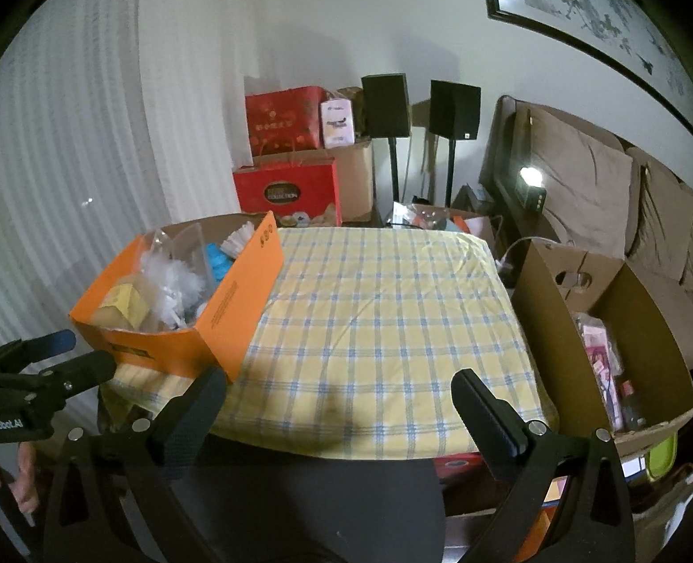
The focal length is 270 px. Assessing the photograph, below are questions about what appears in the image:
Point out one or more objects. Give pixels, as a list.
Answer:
- brown cardboard box (612,332)

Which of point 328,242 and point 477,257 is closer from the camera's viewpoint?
point 477,257

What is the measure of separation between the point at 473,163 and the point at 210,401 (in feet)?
4.21

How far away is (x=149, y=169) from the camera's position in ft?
1.40

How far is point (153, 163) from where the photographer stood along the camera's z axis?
0.42m

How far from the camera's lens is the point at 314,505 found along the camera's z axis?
18.5 cm

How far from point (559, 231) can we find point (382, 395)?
0.87 m

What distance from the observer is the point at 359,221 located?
921 mm

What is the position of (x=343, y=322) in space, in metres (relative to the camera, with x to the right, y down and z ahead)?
(-0.004, 0.051, 0.340)

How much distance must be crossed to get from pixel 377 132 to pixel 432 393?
2.719 ft

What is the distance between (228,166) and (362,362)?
0.62 m

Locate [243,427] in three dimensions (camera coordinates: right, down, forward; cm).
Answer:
(-10.2, 14.5, 23.2)

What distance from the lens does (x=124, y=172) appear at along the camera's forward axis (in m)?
0.39

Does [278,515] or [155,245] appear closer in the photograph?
[278,515]

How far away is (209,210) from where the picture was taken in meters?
0.62

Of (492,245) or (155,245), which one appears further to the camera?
(492,245)

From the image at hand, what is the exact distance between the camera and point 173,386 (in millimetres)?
265

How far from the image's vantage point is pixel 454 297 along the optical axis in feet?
1.19
